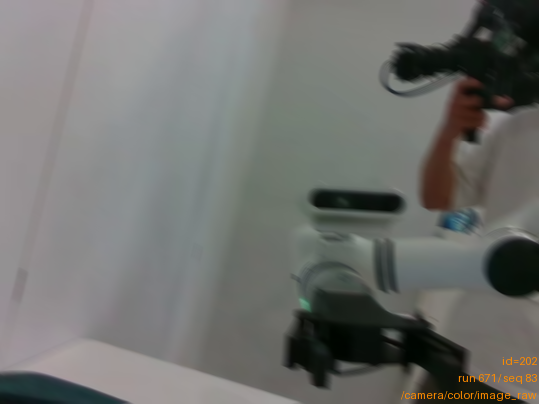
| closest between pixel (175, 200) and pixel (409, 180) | Pixel (175, 200). |
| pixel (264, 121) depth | 1.80 m. |
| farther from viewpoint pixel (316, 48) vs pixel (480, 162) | Pixel (316, 48). |
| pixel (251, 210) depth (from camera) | 1.81 m. |
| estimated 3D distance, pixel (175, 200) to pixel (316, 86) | 0.83 m. |
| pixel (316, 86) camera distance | 1.78 m. |
